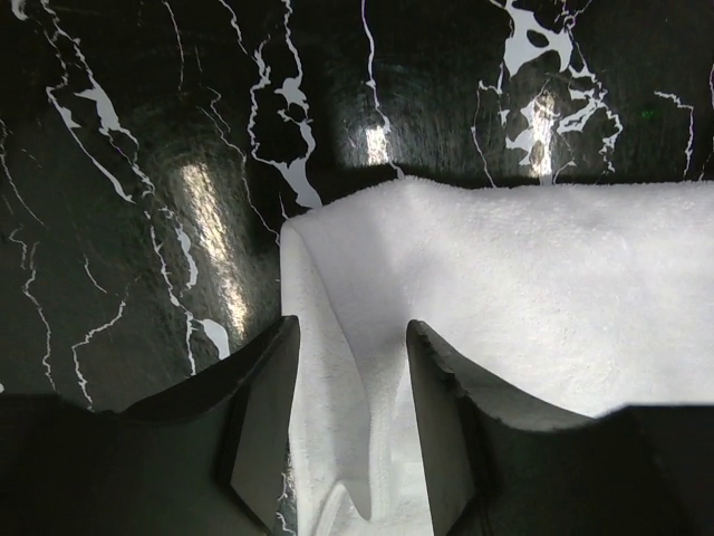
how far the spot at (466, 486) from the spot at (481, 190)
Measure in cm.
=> ~12 cm
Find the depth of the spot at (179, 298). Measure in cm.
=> Looks like 18 cm.
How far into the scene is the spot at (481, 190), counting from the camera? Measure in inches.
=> Depth: 7 in.
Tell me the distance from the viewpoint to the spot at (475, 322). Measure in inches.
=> 8 in from the camera.
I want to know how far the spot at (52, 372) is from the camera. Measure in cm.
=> Depth: 19 cm.
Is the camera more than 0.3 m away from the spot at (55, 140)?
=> no
